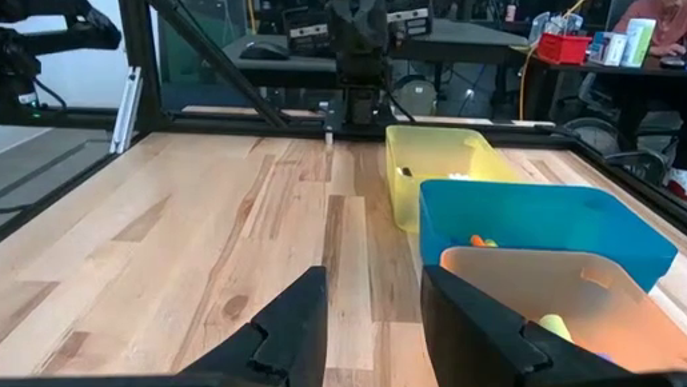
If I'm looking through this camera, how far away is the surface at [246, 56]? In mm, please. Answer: 1115 millimetres
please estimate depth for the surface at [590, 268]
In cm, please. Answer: 31.5 centimetres
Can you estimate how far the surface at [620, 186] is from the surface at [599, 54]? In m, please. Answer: 1.964 metres
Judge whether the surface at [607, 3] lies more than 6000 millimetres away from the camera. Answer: no
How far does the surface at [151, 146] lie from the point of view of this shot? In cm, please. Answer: 68.5 centimetres
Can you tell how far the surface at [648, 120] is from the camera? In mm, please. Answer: 3090 millimetres
